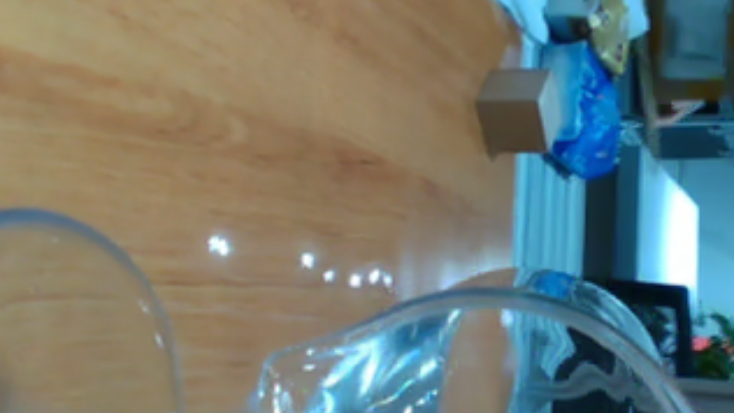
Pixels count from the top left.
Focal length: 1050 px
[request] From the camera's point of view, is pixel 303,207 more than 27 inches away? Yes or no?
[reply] No.
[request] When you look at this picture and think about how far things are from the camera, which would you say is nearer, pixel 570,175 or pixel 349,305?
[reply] Pixel 349,305.
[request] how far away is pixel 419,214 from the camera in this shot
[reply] 27.1 inches.
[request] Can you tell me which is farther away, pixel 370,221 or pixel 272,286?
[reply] Pixel 370,221.
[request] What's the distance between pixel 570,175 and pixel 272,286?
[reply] 23.1 inches.
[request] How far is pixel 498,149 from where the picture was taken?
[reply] 32.0 inches.
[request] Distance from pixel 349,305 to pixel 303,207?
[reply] 3.0 inches.
